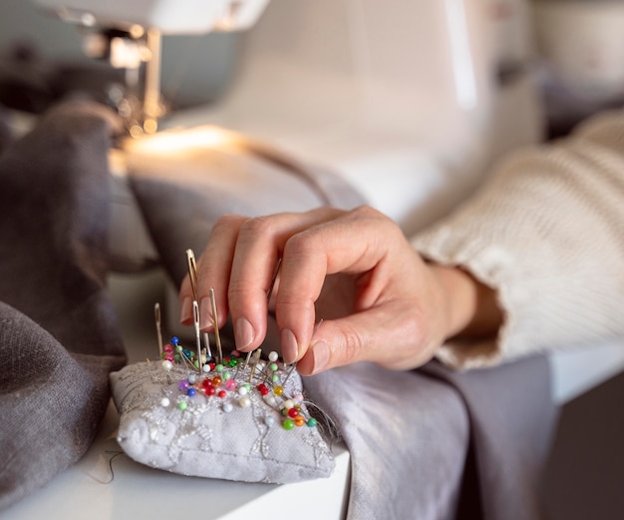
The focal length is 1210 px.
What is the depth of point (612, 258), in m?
0.759
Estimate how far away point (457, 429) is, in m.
0.663
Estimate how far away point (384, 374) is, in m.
0.661
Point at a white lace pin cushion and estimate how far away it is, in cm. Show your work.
Position in the image: (218, 423)
Edge pixels: (113, 397), (330, 451)
Apparent size = √((330 − 113)² + (451 − 397)²) = 224 px
True size ≈ 10.0 cm
Depth = focal length × true size / apparent size = 1210 × 10.0 / 224 = 54.0 cm
